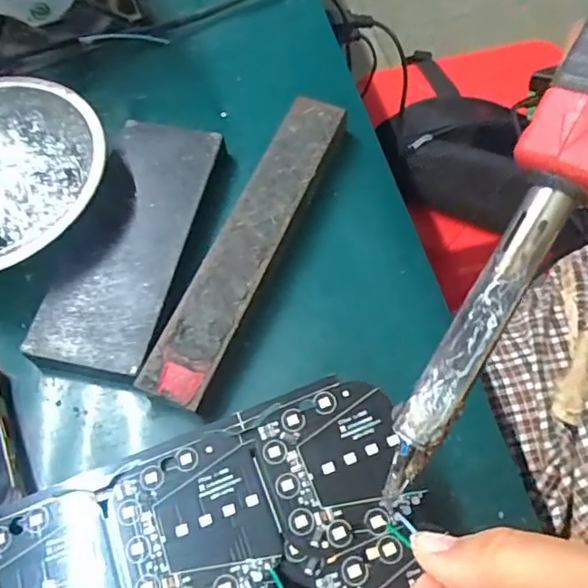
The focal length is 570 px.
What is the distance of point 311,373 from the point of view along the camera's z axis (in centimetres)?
28.0

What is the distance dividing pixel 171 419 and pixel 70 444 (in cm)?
4.8

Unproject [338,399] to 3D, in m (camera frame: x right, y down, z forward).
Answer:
(0.017, 0.039, 0.212)

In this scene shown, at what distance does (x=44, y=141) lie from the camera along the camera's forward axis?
1.099 feet

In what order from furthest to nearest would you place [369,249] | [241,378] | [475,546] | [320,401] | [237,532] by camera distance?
[369,249]
[241,378]
[320,401]
[237,532]
[475,546]

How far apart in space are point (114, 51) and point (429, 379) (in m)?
0.307

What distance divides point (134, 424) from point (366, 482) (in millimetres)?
121

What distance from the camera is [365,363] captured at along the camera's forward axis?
27.9cm

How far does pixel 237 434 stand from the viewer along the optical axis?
0.209 metres

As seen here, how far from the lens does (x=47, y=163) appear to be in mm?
326

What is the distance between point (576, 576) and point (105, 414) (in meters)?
0.205

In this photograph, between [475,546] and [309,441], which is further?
[309,441]

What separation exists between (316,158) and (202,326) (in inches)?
4.48

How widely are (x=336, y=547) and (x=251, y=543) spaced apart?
29mm

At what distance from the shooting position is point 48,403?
0.891 feet

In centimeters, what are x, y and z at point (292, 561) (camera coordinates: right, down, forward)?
(0.0, 8.9, 19.0)

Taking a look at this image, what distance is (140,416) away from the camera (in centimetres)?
26.7

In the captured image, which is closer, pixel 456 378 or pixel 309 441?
pixel 456 378

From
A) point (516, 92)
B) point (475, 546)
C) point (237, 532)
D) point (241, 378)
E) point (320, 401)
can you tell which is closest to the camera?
point (475, 546)

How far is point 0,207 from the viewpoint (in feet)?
0.986

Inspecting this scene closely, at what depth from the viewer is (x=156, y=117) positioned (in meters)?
0.368

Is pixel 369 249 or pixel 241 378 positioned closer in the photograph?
pixel 241 378

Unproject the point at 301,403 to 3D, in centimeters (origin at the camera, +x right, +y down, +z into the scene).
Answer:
(0.3, 4.1, 21.3)
